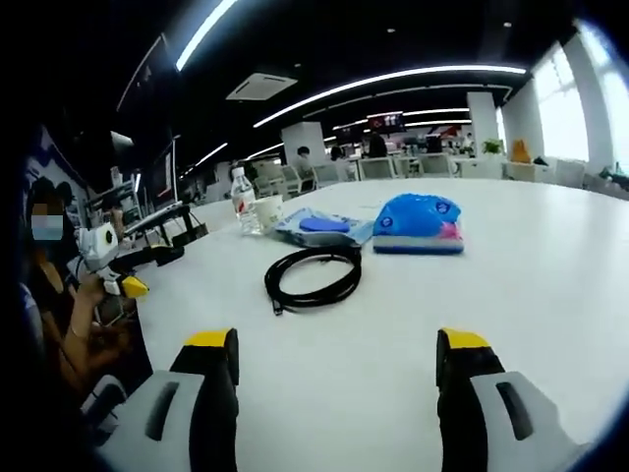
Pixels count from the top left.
Need the closer of the spot at pixel column 326, row 395 and the spot at pixel column 293, row 292 to the camera.
Answer: The spot at pixel column 326, row 395
What's the distance from my viewpoint to the spot at pixel column 161, row 280? No need to be exact.
Answer: 341 mm
Do you think the spot at pixel column 473, row 88 or the spot at pixel column 384, row 209 is closer to the camera?
Answer: The spot at pixel column 384, row 209
how far away is the spot at pixel column 303, row 363 from the camera in this shot
No need to be exact.
Answer: 141 mm
At what distance from the camera does the spot at pixel column 496, row 337 appear? No need to be exact.
Answer: 112 mm
Distance of the spot at pixel column 293, row 292 relative to the spot at pixel column 303, row 363? No need to be exact.
Answer: 109 mm
Could you tell me how far apart the spot at pixel column 473, row 88 and the spot at pixel column 384, row 209 really are? No need to be exact.
Answer: 5715 mm
